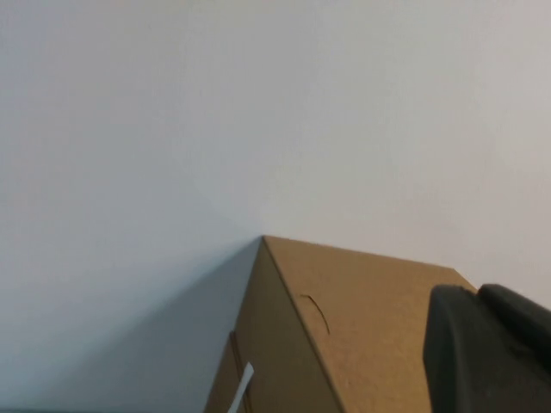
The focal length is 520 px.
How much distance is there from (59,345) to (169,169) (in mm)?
248

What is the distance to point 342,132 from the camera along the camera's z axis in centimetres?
52.7

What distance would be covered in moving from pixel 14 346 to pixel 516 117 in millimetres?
598

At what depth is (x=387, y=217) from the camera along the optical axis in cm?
58.9

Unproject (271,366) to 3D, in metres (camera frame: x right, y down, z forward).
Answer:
(0.001, 0.142, 0.481)

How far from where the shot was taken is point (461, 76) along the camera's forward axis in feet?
1.715

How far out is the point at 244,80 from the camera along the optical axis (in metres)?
0.485

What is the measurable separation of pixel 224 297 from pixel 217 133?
0.658 feet

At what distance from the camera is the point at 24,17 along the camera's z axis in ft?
1.409

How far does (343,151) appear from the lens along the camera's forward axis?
21.18 inches

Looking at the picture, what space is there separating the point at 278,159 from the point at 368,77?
0.385ft

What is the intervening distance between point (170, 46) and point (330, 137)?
0.177 metres

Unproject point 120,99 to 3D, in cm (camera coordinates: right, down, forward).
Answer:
(-13.5, -10.3, 47.3)

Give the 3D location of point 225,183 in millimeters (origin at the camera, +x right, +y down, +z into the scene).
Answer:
(-47, -30, 532)

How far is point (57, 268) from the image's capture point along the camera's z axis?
543 millimetres

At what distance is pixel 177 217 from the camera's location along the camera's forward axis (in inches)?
21.29

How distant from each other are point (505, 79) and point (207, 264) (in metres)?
0.366

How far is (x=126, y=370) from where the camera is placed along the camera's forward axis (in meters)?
0.627
